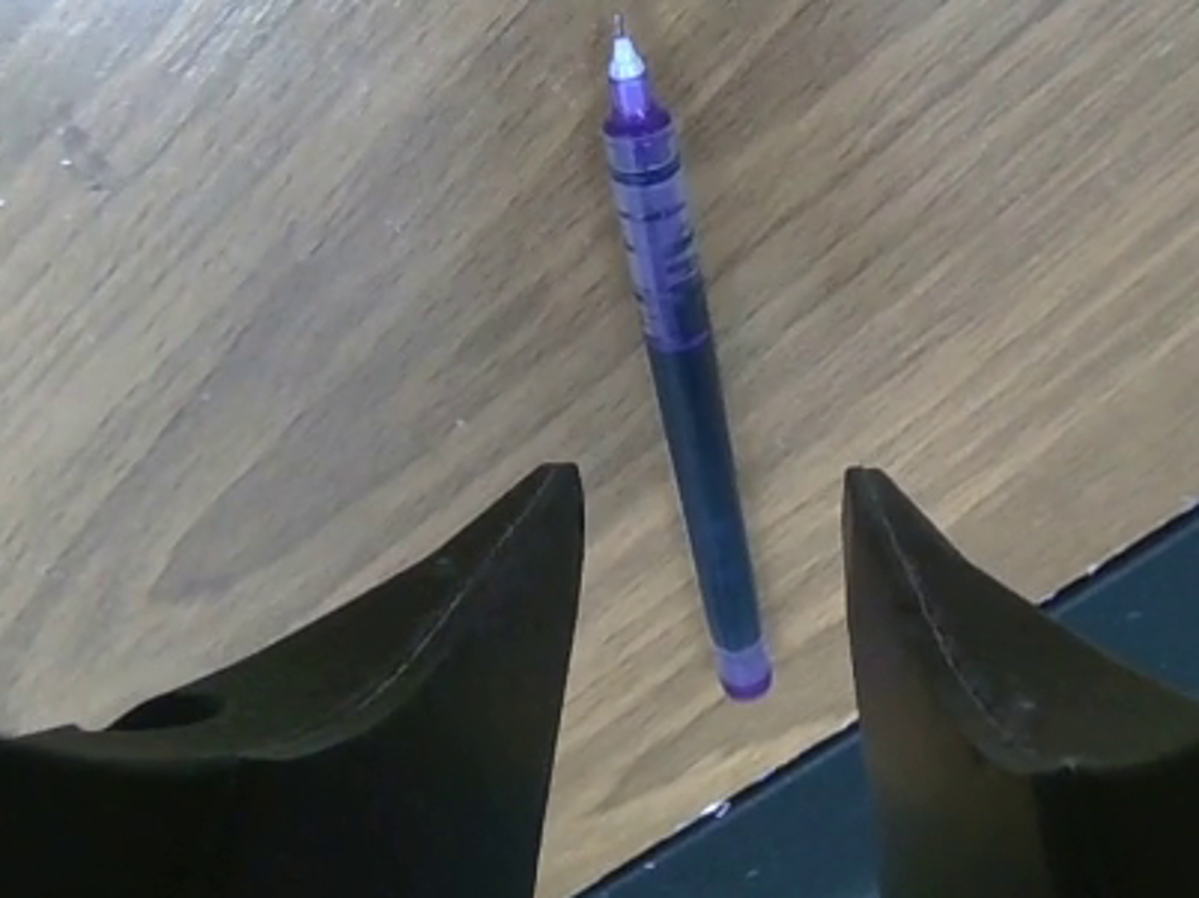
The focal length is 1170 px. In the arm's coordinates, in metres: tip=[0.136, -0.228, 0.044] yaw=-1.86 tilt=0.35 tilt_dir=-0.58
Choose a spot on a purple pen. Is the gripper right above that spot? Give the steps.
Purple pen: at (642, 141)
Where the gripper would land: (698, 387)
Offset right in the picture: about -0.006 m
Offset up in the picture: about 0.039 m
Picture right, in the arm's axes = (cos(yaw), sin(yaw)) = (cos(-1.86), sin(-1.86)) = (-0.285, -0.958)
Picture up, in the arm's axes = (-sin(yaw), cos(yaw)) = (0.958, -0.285)
Move = offset right * picture right + offset up * picture up = -0.006 * (-0.285, -0.958) + 0.039 * (0.958, -0.285) = (0.039, -0.005) m
Target = tip + move = (0.136, -0.228) + (0.039, -0.005) = (0.175, -0.233) m
Distance to move = sqrt(0.039^2 + (-0.005)^2) = 0.039 m
Lined up (within 0.02 m)? 0.039 >= 0.02, so no
